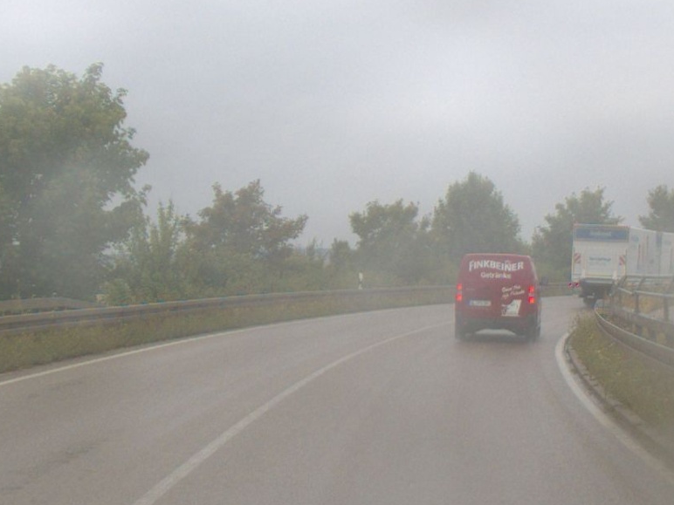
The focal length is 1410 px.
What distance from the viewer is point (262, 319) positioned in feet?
122

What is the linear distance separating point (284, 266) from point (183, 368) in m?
29.7

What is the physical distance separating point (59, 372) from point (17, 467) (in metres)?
9.36

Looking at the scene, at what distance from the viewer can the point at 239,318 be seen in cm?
3408

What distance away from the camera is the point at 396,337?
31753 millimetres

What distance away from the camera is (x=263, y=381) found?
1909cm

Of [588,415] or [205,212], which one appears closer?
[588,415]

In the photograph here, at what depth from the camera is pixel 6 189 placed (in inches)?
1263

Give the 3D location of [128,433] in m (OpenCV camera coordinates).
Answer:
(-1.92, 1.59, 13.05)

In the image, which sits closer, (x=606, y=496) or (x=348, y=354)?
(x=606, y=496)

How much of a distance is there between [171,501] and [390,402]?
25.2 ft

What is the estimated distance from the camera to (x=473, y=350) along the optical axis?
2788cm

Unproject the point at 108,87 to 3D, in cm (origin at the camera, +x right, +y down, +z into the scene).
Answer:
(-558, -385, 3486)

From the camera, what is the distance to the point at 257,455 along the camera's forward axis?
11.7 metres

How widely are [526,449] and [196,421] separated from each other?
3.37 meters

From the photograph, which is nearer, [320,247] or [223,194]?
[223,194]

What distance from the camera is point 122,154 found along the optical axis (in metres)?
33.1

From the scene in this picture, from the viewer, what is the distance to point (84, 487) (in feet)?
32.2

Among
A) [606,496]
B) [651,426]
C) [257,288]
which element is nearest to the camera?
[606,496]

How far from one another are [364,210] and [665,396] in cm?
5351

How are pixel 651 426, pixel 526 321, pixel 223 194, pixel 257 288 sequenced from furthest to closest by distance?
1. pixel 223 194
2. pixel 257 288
3. pixel 526 321
4. pixel 651 426

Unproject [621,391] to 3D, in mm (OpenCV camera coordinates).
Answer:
(3256, 1514, 16014)

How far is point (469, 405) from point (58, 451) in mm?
6270
